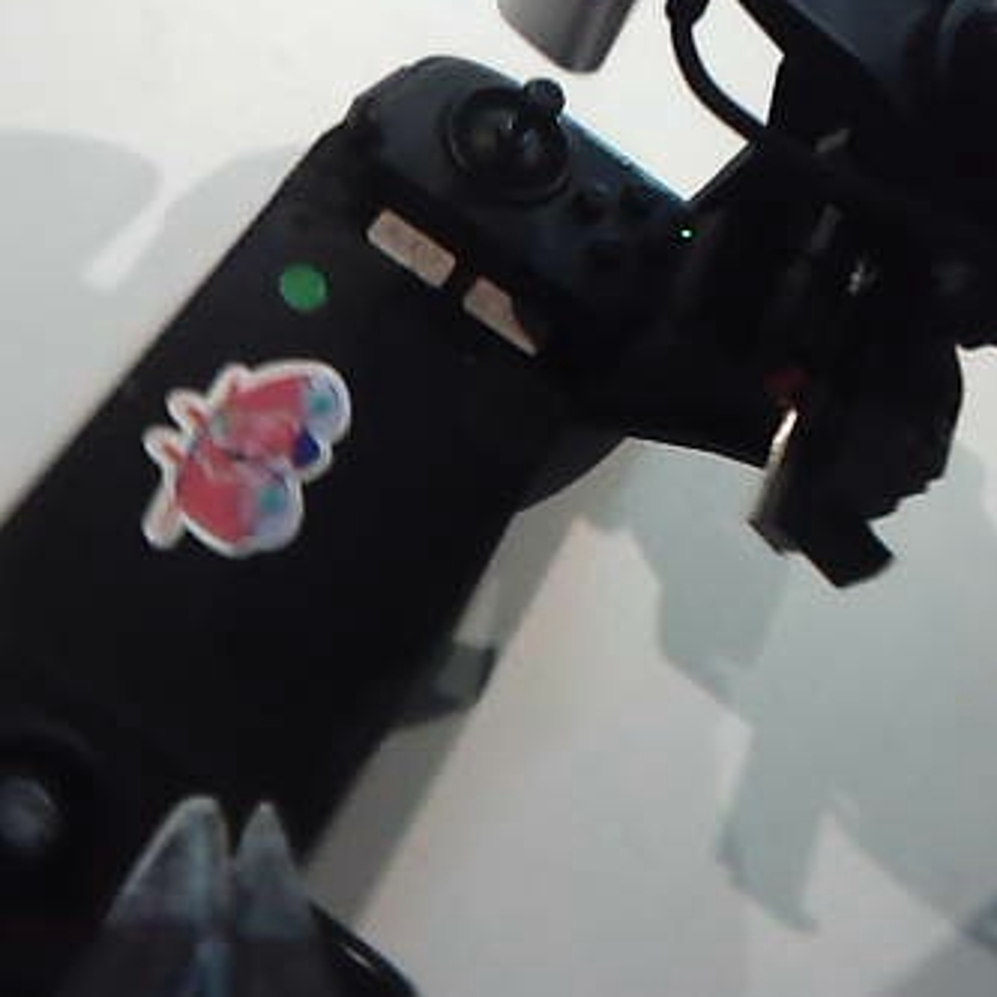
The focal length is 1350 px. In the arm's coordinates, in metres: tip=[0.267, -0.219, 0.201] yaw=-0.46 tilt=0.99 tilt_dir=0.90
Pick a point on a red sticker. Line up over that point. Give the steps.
Red sticker: pixel (247, 456)
Spot straight below the gripper: (25, 926)
Error right in the picture ≈ 0.033 m
Error up in the picture ≈ 0.084 m
Picture right, in the arm's axes = (cos(yaw), sin(yaw)) = (cos(-0.46), sin(-0.46)) = (0.896, -0.444)
Picture up, in the arm's axes = (-sin(yaw), cos(yaw)) = (0.444, 0.896)
Move = error right · picture right + error up · picture up = 0.033 · (0.896, -0.444) + 0.084 · (0.444, 0.896) = (0.067, 0.061) m
Target = tip + move = (0.267, -0.219) + (0.067, 0.061) = (0.334, -0.158) m
Distance to move = √(0.067² + 0.061²) = 0.091 m
Lined up before the move (within 0.02 m)? 0.091 ≥ 0.02, so no
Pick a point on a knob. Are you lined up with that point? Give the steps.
Knob: pixel (10, 815)
Spot straight below the gripper: (25, 926)
Error right in the picture ≈ -0.004 m
Error up in the picture ≈ 0.016 m
Picture right, in the arm's axes = (cos(yaw), sin(yaw)) = (cos(-0.46), sin(-0.46)) = (0.896, -0.444)
Picture up, in the arm's axes = (-sin(yaw), cos(yaw)) = (0.444, 0.896)
Move = error right · picture right + error up · picture up = -0.004 · (0.896, -0.444) + 0.016 · (0.444, 0.896) = (0.004, 0.016) m
Target = tip + move = (0.267, -0.219) + (0.004, 0.016) = (0.271, -0.203) m
Distance to move = √(0.004² + 0.016²) = 0.016 m
Lined up (within 0.02 m)? 0.016 < 0.02, so yes
